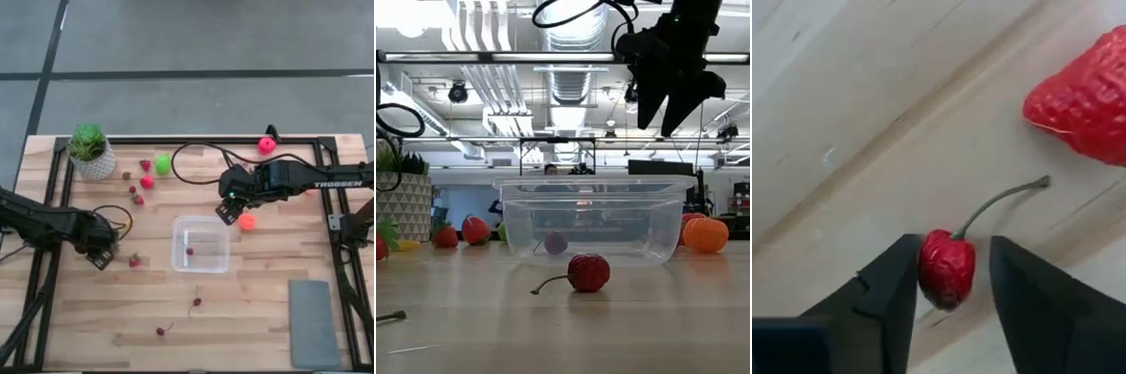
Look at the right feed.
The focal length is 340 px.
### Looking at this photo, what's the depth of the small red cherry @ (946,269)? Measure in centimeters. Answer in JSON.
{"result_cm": 9.0}

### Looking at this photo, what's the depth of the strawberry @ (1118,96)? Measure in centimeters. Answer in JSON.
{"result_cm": 7.2}

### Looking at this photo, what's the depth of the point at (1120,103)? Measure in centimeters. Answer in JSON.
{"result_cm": 7.2}

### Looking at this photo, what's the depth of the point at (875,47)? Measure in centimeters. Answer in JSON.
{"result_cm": 8.8}

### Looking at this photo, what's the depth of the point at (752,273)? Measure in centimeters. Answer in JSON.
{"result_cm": 11.2}

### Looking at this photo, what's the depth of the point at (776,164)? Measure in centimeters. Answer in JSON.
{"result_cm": 9.8}

